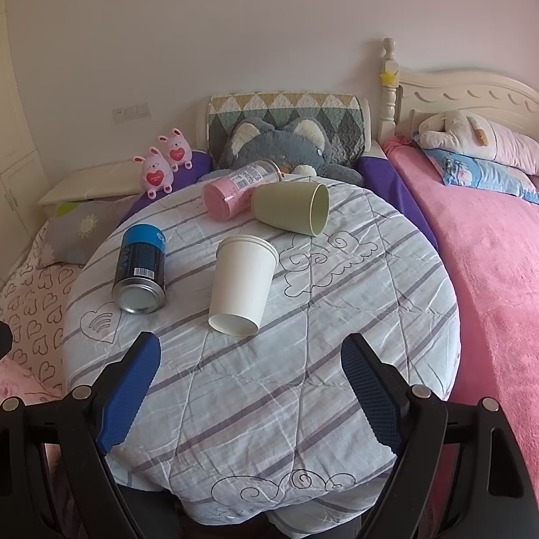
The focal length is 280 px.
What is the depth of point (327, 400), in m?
0.23
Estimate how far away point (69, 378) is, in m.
0.26
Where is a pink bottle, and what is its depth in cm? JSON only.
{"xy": [226, 196], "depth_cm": 41.7}
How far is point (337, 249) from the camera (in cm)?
37.8
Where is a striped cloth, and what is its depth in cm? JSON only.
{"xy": [248, 427], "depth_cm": 21.6}
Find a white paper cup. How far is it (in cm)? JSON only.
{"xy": [248, 260], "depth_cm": 29.3}
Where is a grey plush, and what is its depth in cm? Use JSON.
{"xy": [295, 145], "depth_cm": 95.0}
